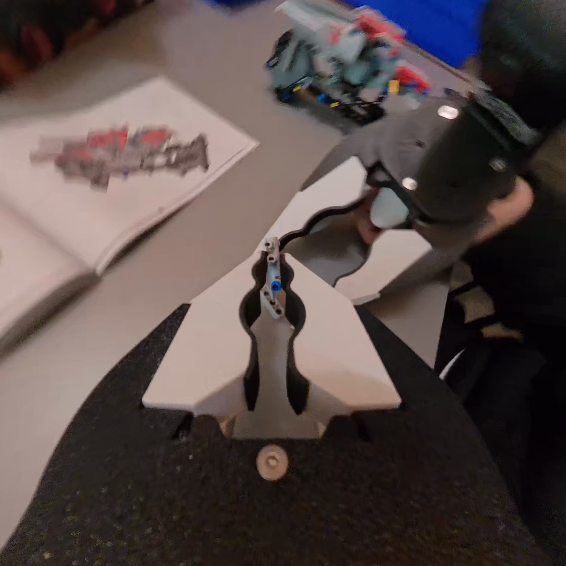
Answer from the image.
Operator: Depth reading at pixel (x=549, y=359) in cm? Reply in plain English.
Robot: Pixel (x=549, y=359) sits about 22.8 centimetres away.
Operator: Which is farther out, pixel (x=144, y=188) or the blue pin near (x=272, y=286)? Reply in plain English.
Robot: Pixel (x=144, y=188) is more distant.
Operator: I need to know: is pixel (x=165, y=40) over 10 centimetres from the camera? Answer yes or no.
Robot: Yes.
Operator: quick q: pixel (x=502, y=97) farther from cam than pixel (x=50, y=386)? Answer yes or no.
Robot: No.
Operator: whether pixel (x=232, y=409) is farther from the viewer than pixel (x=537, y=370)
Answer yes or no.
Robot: No.
